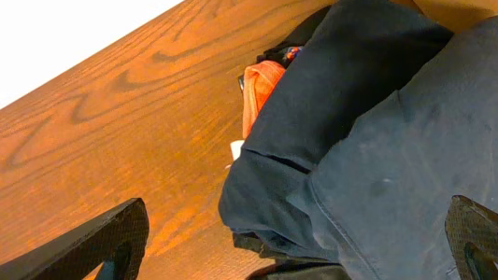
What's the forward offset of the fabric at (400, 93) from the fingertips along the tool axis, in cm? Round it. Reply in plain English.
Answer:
The forward distance from the fingertips along the tool axis to the fabric at (400, 93) is 18cm.
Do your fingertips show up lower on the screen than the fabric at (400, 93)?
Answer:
Yes.
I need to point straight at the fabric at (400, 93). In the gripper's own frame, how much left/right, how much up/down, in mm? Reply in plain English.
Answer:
Aligning the claw with the fabric at (400, 93) in the tool frame takes 92mm right and 26mm down.
